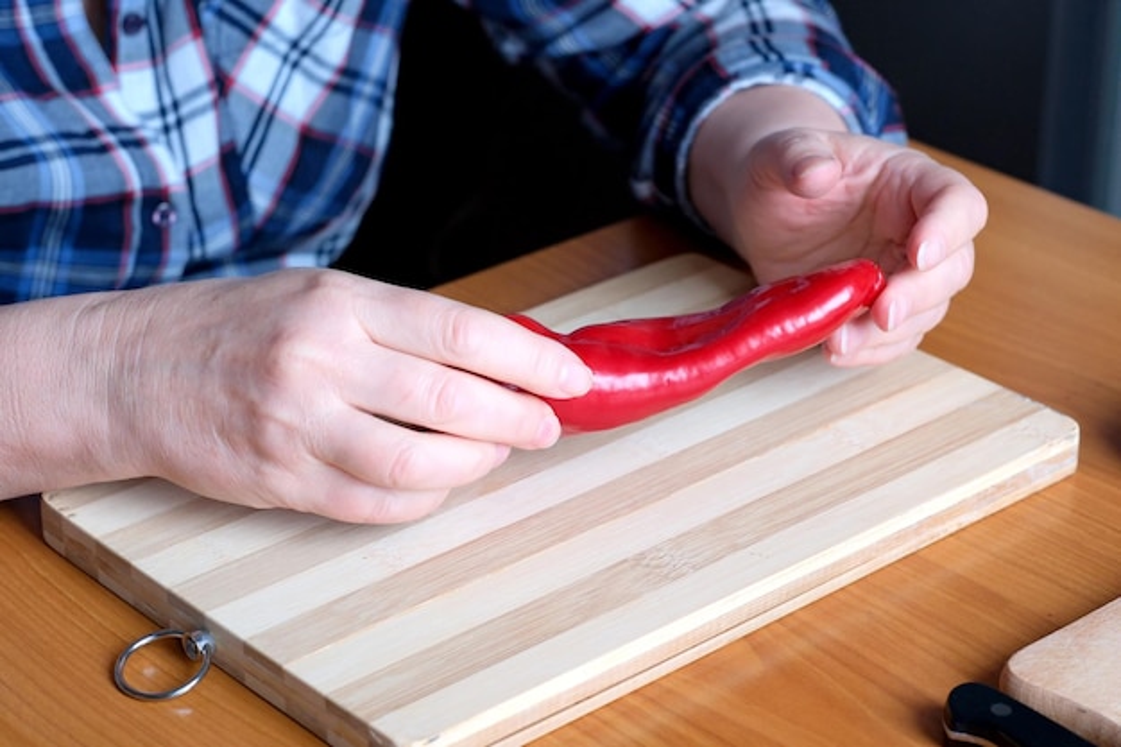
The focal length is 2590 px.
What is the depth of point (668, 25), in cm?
110.6
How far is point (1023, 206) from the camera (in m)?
1.06
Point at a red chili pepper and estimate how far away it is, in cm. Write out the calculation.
Location: (704, 343)
Opposite edges: (547, 400), (883, 282)
Size in the image = sqrt((883 - 547)**2 + (400 - 282)**2) = 356 px
Actual size ~ 12.2 cm
Depth = focal length * actual size / size in the image = 2590 * 12.2 / 356 = 88.8 cm
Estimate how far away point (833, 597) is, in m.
0.82
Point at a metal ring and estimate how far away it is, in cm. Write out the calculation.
Location: (188, 647)
Opposite edges: (117, 683), (213, 643)
Size in the image = sqrt((213 - 117)**2 + (683 - 643)**2) = 104 px
Actual size ~ 3.2 cm
Depth = focal length * actual size / size in the image = 2590 * 3.2 / 104 = 79.7 cm
